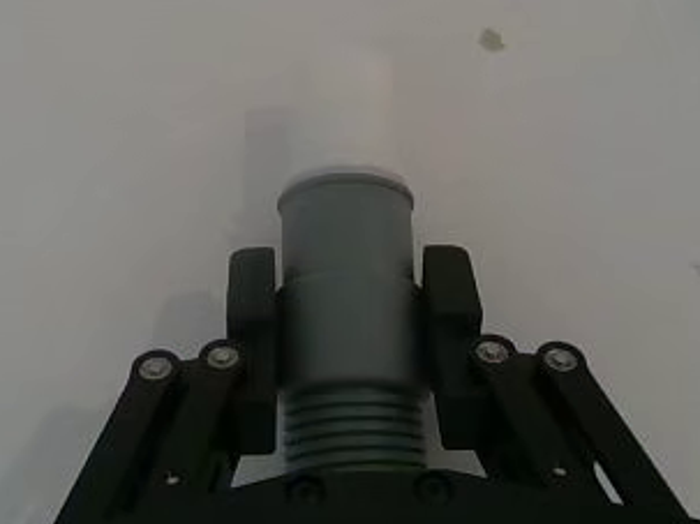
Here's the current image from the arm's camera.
In three-dimensional space, how far apart are the spot at 35,513 and the spot at 172,19?
[a] 10 cm [b] 18 cm
Answer: [a] 10 cm
The spot at 128,49 nearer to the lens than the spot at 530,497?
[a] Yes [b] No
Answer: [b] No
How far off is the spot at 678,474 from whoever took this picture?
[a] 16 cm [b] 4 cm [c] 8 cm [d] 32 cm
Answer: [a] 16 cm
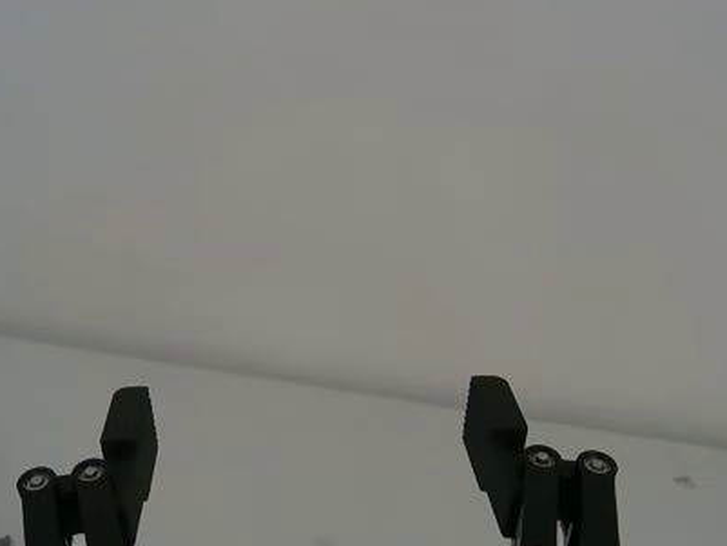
In three-dimensional space, how far apart are the spot at 220,68 and the spot at 571,189?
[a] 48 cm [b] 19 cm [c] 30 cm [d] 77 cm
Answer: [b] 19 cm
How far off is the spot at 571,189 from whoever took this picture?
[a] 37 cm [b] 25 cm
Answer: [a] 37 cm
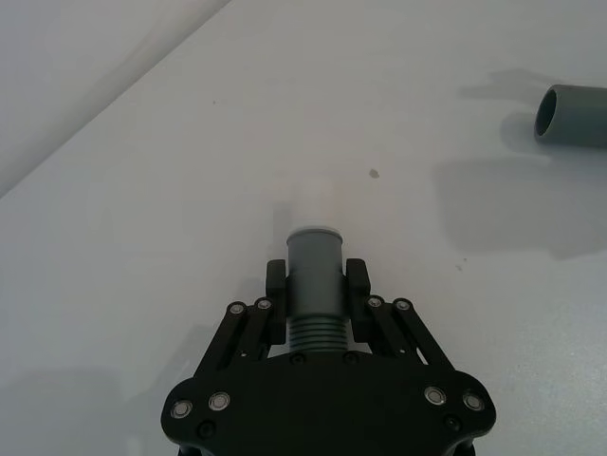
In three-dimensional space, how far apart are the spot at 237,56 and the spot at 477,245?
[a] 32 cm [b] 18 cm [c] 93 cm [d] 54 cm
Answer: [b] 18 cm
How far off is the spot at 477,245 from whoever took this picture?
[a] 18 cm [b] 12 cm
Answer: [a] 18 cm
